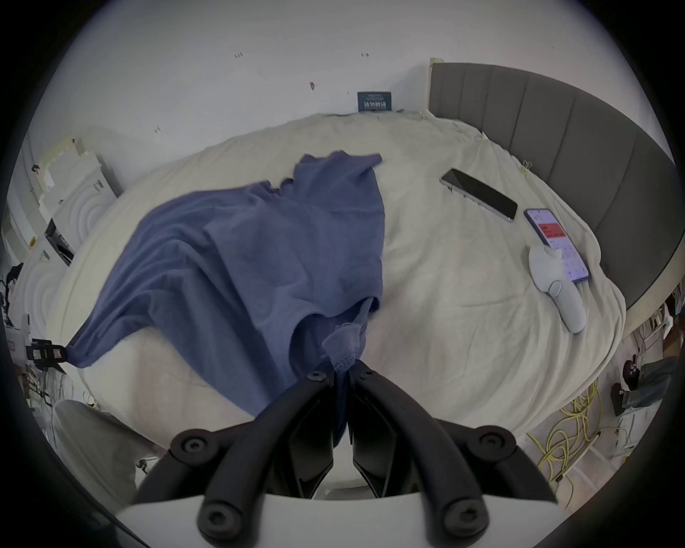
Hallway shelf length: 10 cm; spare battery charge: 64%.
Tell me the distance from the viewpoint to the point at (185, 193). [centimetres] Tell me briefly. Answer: Roughly 41.4 cm.
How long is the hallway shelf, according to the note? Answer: 10 cm
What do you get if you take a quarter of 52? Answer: 13
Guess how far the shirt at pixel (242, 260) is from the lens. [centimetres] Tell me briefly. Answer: Close to 22.8 cm.
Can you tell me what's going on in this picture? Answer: A black gripper is holding part of a blue garment spread on a bed with a pale sheet, with phones and a white handheld device lying nearby.
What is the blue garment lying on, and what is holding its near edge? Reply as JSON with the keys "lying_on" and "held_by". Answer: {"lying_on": "bed", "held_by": "black gripper"}
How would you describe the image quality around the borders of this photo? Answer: It has a wide fisheye look, with the corners fading to black.
